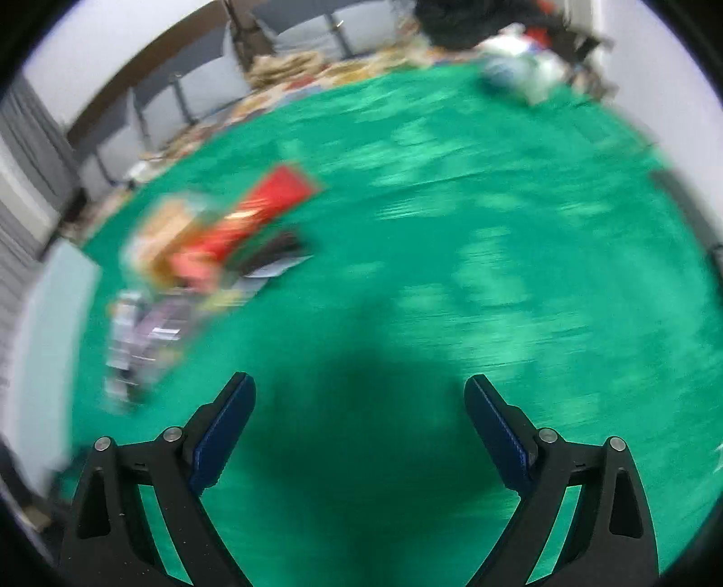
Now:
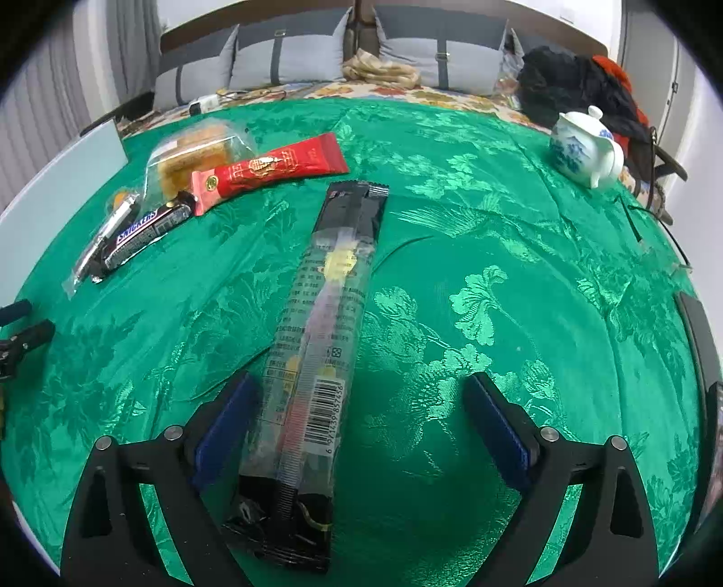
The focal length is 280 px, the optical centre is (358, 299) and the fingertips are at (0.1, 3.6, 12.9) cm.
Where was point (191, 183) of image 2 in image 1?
[182, 267]
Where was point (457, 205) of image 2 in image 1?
[427, 182]
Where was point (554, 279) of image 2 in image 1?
[540, 216]
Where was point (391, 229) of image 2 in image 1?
[380, 233]
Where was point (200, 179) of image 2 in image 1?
[189, 260]
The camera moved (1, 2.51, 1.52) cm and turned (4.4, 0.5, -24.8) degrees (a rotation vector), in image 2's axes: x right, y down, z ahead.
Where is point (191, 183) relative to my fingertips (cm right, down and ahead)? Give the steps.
Match in image 1: (182, 267)
Lens distortion: too large to triangulate
Estimated depth ≈ 19.4 cm
Right of the camera ≈ -14.3 cm
Down from the camera ≈ -10.0 cm
Offset = (right, down, depth) − fingertips = (-14.3, -10.0, 19.4) − (0.1, 3.6, 12.9) = (-14.4, -13.6, 6.5) cm
If I closed now, would that point be between the fingertips? no
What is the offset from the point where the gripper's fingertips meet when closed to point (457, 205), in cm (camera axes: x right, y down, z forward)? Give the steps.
Match in image 1: (427, 182)
Lens distortion: small
Corrected for the turn = (427, 182) rotated by (-4.4, -0.5, 24.8) degrees = (460, 244)
Disparity in y = 244 − 205 = 39 px
Pixels from centre = 244 − 299 = -55 px
Depth = (focal length × move down − pixels from centre × move ahead) ÷ disparity = (280 × 2.51 − (-55) × 1.52) ÷ 39 = (702.8 − (-83.6)) ÷ 39 = 786.4 ÷ 39 = 20.2 cm
Right of the camera ≈ 7.9 cm
Down from the camera ≈ -7.4 cm
Offset = (right, down, depth) − fingertips = (7.9, -7.4, 20.2) − (0.1, 3.6, 12.9) = (7.8, -11.0, 7.3) cm
If I closed now, would that point be between the fingertips? no
